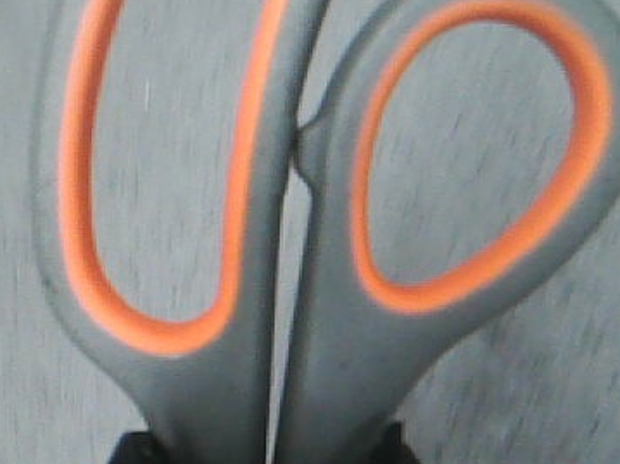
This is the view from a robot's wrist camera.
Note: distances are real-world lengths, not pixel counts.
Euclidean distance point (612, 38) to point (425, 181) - 0.198 m
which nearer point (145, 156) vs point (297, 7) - Point (297, 7)
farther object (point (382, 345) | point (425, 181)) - Point (425, 181)
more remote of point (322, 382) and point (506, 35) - Point (506, 35)
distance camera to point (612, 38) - 0.099 m
